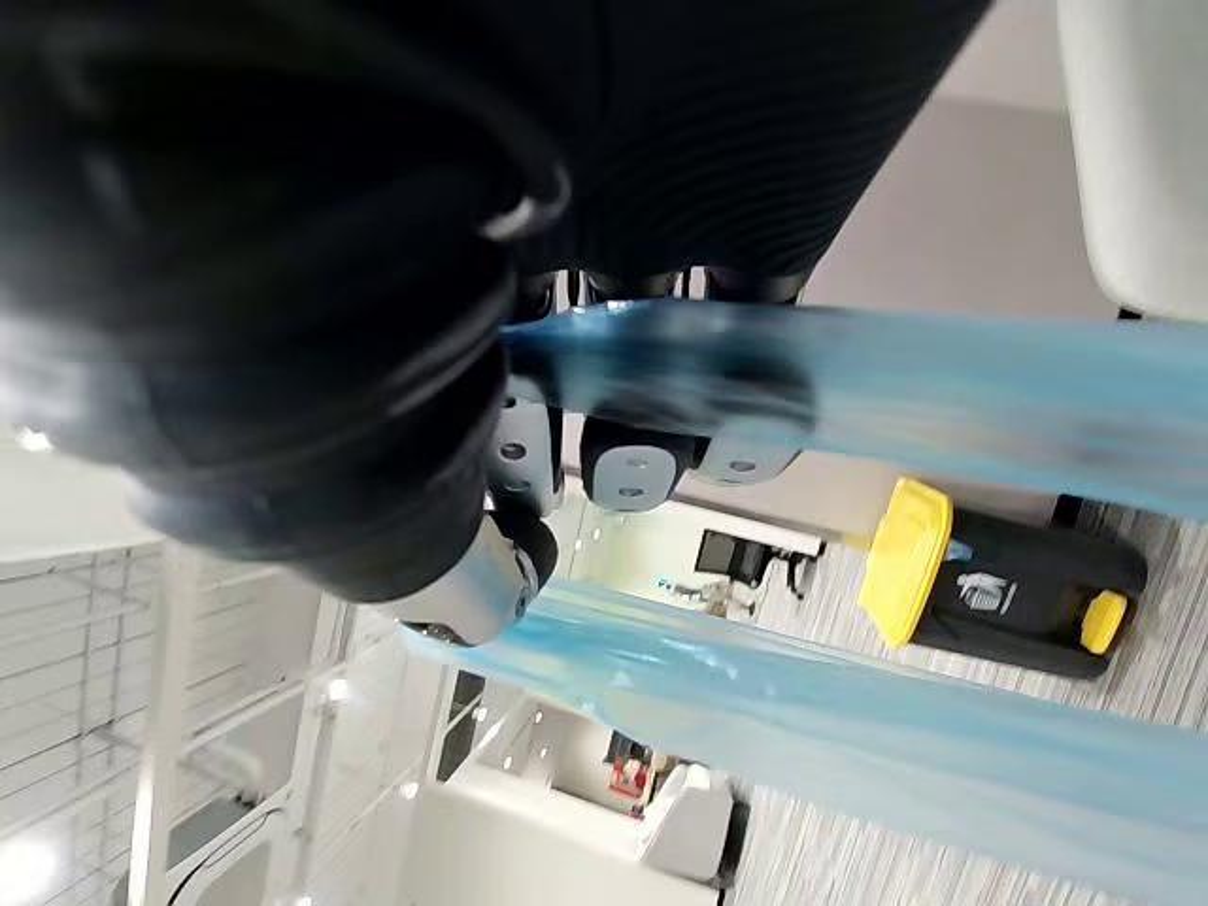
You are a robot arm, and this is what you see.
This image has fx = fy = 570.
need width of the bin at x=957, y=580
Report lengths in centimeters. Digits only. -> 27.0
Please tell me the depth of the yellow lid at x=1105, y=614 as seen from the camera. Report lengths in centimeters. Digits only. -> 106.3
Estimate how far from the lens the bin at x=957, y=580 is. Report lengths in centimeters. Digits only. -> 111.9
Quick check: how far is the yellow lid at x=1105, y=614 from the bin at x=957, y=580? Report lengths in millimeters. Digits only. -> 259
